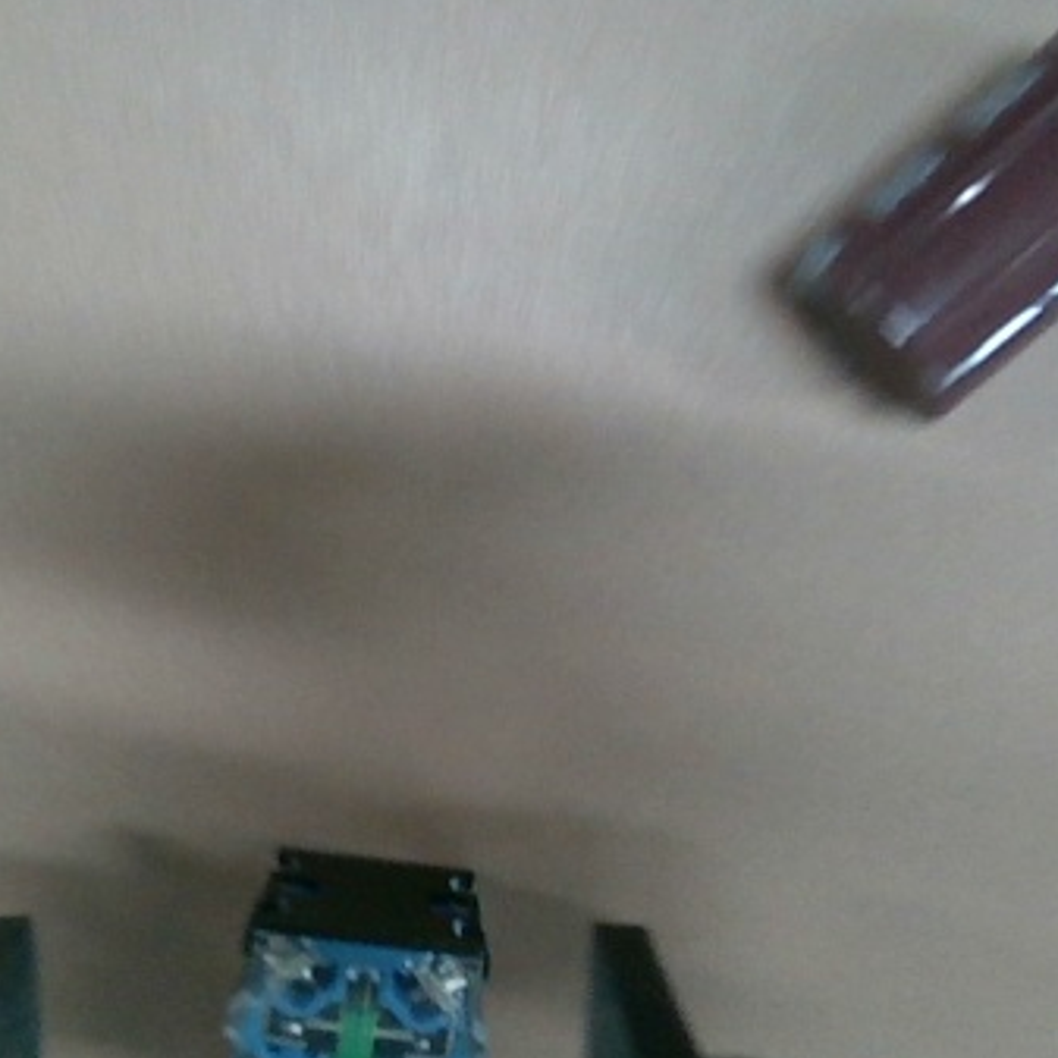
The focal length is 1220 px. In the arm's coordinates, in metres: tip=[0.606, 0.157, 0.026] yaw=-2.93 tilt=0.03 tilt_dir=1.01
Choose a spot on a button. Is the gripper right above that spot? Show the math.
Button: pixel (356, 1031)
Spot straight below the gripper: (322, 958)
Error right in the image ~ 0.005 m
Error up in the image ~ -0.010 m
Image right, in the arm's axes = (cos(yaw), sin(yaw)) = (cos(-2.93), sin(-2.93)) = (-0.978, -0.210)
Image up, in the arm's axes = (-sin(yaw), cos(yaw)) = (0.210, -0.978)
Move = error right * image right + error up * image up = 0.005 * (-0.978, -0.210) + (-0.010) * (0.210, -0.978) = (-0.007, 0.009) m
Goal = tip + move = (0.606, 0.157) + (-0.007, 0.009) = (0.599, 0.166) m
Distance to move = sqrt((-0.007)**2 + 0.009**2) = 0.011 m
Lined up (within 0.02 m)? 0.011 < 0.02, so yes
